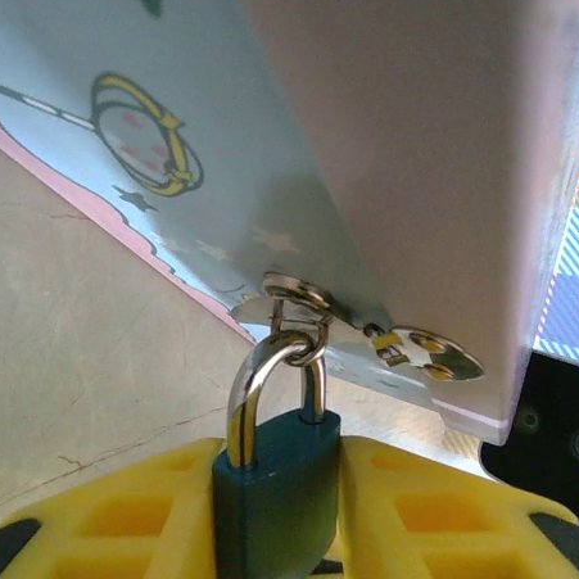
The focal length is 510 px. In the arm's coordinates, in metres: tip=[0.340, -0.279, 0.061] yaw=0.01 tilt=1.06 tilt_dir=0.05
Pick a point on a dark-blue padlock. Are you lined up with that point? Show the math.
Dark-blue padlock: at (274, 483)
Spot straight below the gripper: (121, 398)
Offset right in the picture ~ -0.013 m, ignoring height (the point only appears right of the landing spot because of the viewpoint)
Offset up in the picture ~ 0.010 m, ignoring height (the point only appears below the landing spot because of the viewpoint)
Picture right, in the arm's axes = (cos(yaw), sin(yaw)) = (cos(0.01), sin(0.01)) = (1.000, 0.010)
Picture up, in the arm's axes = (-sin(yaw), cos(yaw)) = (-0.010, 1.000)
Move = offset right * picture right + offset up * picture up = -0.013 * (1.000, 0.010) + 0.010 * (-0.010, 1.000) = (-0.013, 0.010) m
Target = tip + move = (0.340, -0.279) + (-0.013, 0.010) = (0.327, -0.269) m
Distance to move = sqrt((-0.013)**2 + 0.010**2) = 0.016 m
Lined up (within 0.02 m)? 0.016 < 0.02, so yes
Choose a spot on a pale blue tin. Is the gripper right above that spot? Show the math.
Pale blue tin: at (425, 155)
Spot straight below the gripper: (121, 398)
Offset right in the picture ~ -0.018 m, ignoring height (the point only appears right of the landing spot because of the viewpoint)
Offset up in the picture ~ 0.062 m
Picture right, in the arm's axes = (cos(yaw), sin(yaw)) = (cos(0.01), sin(0.01)) = (1.000, 0.010)
Picture up, in the arm's axes = (-sin(yaw), cos(yaw)) = (-0.010, 1.000)
Move = offset right * picture right + offset up * picture up = -0.018 * (1.000, 0.010) + 0.062 * (-0.010, 1.000) = (-0.019, 0.062) m
Target = tip + move = (0.340, -0.279) + (-0.019, 0.062) = (0.321, -0.217) m
Distance to move = sqrt((-0.019)**2 + 0.062**2) = 0.065 m
Lined up (within 0.02 m)? 0.065 >= 0.02, so no
